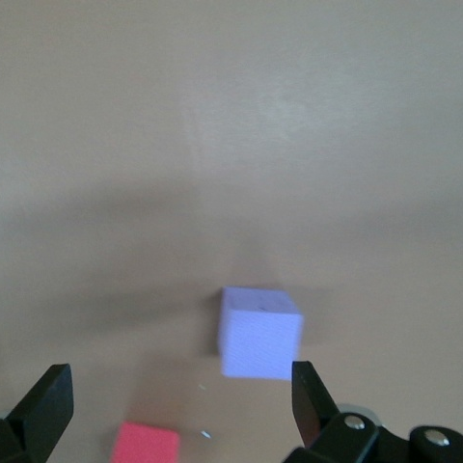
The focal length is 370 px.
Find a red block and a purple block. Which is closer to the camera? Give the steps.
Red block: pixel (141, 444), depth ≈ 36.8 cm
Purple block: pixel (260, 325), depth ≈ 30.9 cm
Depths: 30.9 < 36.8
Closer to the camera: purple block
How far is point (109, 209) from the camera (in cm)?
34.5
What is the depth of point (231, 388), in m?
0.38
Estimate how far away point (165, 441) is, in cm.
37.7
